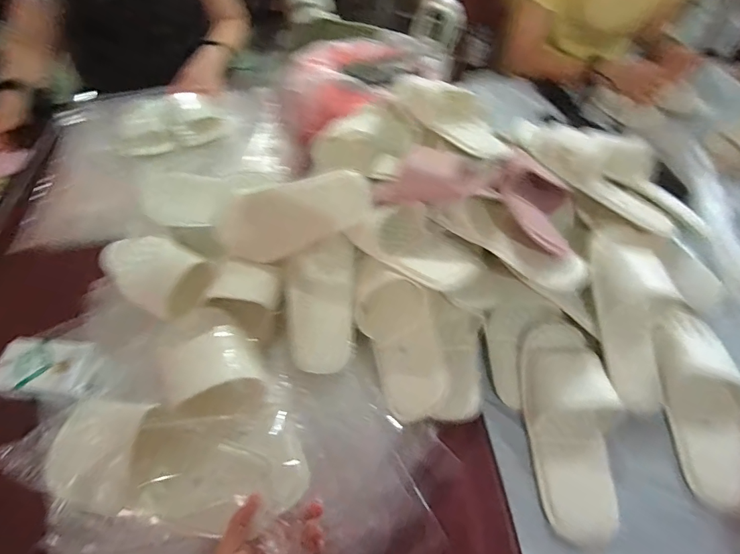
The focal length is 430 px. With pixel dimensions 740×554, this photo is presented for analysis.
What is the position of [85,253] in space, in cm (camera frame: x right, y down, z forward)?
(-46.4, -3.8, 69.3)

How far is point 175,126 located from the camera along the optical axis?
79.2 cm

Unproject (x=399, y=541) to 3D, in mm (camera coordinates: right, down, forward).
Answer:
(31, 282, 462)

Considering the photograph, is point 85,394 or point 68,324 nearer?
point 85,394

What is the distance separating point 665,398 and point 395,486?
361 millimetres

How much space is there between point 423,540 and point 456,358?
8.04 inches

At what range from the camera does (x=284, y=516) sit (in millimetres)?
443

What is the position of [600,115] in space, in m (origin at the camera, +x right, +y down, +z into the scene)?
(0.464, -0.325, 0.863)

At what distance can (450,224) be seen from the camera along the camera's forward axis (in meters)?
0.584

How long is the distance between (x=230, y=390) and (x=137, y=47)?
2.996 ft

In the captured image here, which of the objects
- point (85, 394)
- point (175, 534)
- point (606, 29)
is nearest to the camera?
point (175, 534)

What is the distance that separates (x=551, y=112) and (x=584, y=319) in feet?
1.789

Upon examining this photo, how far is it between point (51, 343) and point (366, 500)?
43.3 cm

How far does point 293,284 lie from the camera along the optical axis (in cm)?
58.4

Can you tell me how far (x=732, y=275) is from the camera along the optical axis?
2.176 feet

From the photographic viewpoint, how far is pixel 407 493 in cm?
48.1

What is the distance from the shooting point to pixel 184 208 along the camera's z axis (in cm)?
76.3

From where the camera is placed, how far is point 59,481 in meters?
0.447

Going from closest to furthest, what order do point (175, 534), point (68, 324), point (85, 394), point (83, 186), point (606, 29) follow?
point (175, 534), point (85, 394), point (68, 324), point (83, 186), point (606, 29)

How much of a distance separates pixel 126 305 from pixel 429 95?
1.744 ft

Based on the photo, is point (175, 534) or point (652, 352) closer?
point (175, 534)

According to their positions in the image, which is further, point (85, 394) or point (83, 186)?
point (83, 186)

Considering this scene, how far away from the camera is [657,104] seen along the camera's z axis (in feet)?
2.857
